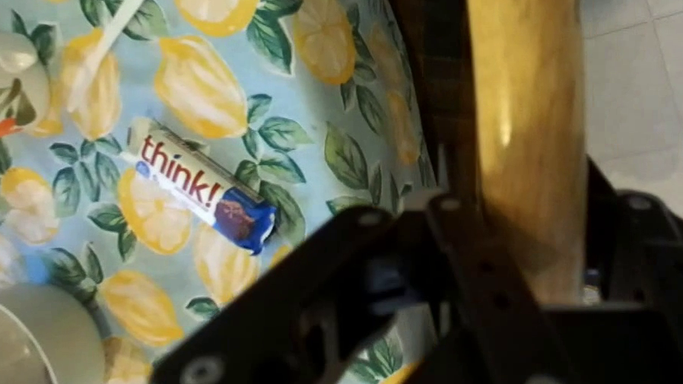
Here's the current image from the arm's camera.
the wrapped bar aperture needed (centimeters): 3.7
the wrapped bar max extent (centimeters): 13.0
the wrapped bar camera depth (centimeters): 40.5
